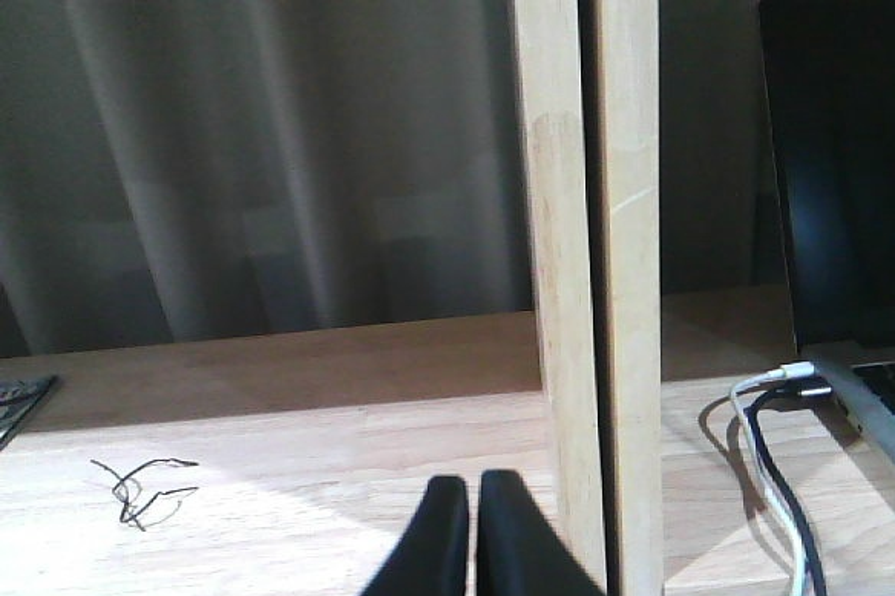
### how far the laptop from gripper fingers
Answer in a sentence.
The laptop is located 17.6 inches from the end effector's fingertips.

